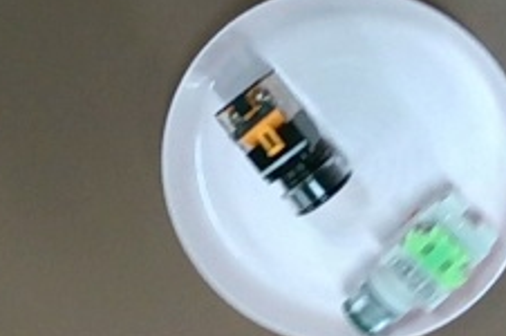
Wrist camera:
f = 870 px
[request] Where, left or right, would the green-topped switch at (x=422, y=258) be in a top-bottom flipped copy of the picture?
[reply] Right.
[request] If x increases rightward in the image, is the image x of the orange switch at (x=274, y=146) minus the image x of the green-topped switch at (x=422, y=258) negative or positive?
[reply] Negative.
[request] If the photo is trimmed a little at a time from the bottom, which of the green-topped switch at (x=422, y=258) or the orange switch at (x=274, y=146) gets cut off first?
[reply] The green-topped switch.
